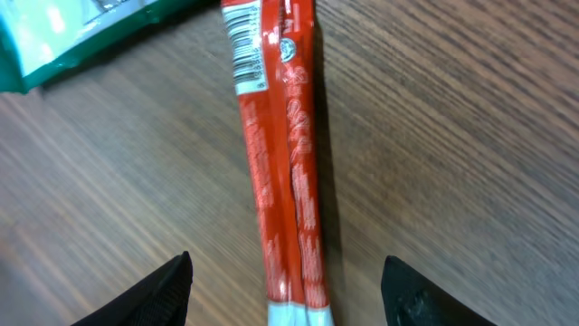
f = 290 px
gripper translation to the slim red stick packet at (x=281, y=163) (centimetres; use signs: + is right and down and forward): [-0.2, -2.6, 2.7]
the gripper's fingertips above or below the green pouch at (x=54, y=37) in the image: below
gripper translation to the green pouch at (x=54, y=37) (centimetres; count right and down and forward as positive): [-10.8, -6.8, 7.4]
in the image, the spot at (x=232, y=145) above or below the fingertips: above
